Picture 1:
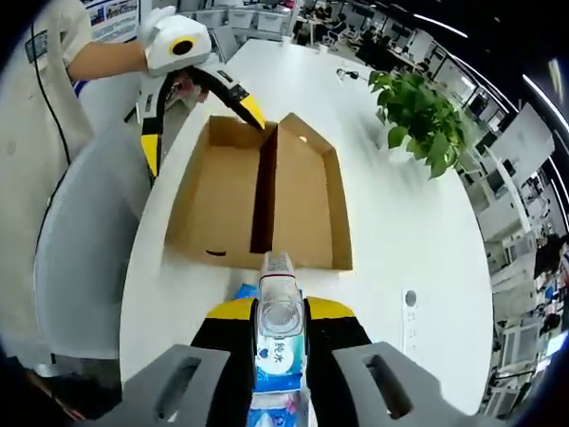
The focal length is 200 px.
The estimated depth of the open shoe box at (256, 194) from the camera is 40.6 centimetres.
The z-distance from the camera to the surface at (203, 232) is 34.5 centimetres.
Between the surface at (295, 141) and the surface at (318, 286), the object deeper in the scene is the surface at (295, 141).
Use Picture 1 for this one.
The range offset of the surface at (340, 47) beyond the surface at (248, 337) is 355.2 centimetres.
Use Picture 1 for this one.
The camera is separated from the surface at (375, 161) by 55.5 centimetres.
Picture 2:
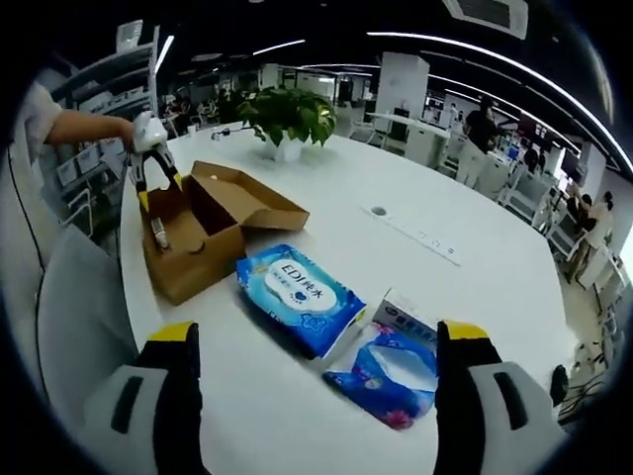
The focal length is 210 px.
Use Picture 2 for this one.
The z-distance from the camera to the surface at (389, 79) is 421.0 centimetres.
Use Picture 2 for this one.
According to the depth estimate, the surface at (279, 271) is 29.3 centimetres from the camera.
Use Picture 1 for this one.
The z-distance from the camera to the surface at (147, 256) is 29.9 centimetres.
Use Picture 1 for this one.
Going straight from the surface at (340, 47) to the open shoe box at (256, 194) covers 546.2 centimetres.
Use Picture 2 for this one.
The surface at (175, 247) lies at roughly 36.9 centimetres from the camera.
